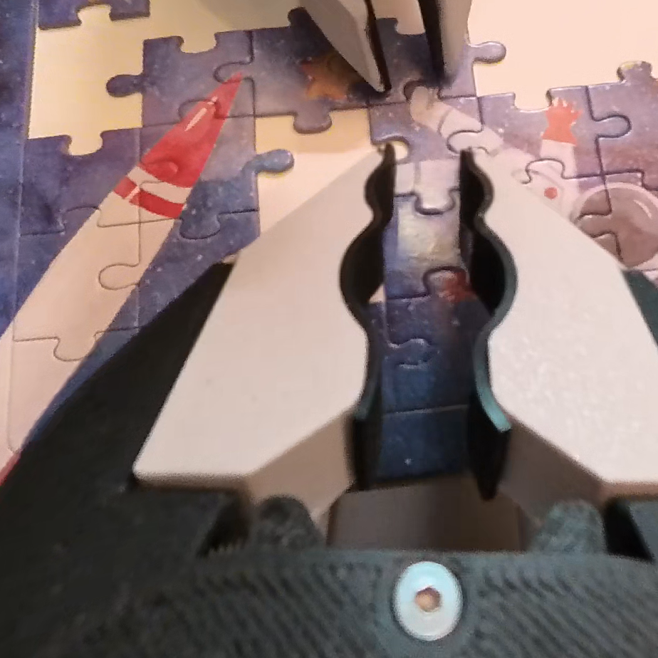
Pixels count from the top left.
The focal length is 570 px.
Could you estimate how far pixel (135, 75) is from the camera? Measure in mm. roughly 164 mm
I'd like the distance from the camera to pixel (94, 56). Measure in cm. roughly 16.7 cm
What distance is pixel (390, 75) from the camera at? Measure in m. roughly 0.152 m
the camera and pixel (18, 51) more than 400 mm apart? no
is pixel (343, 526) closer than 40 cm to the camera yes
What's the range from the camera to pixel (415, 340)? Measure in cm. roughly 14.9 cm
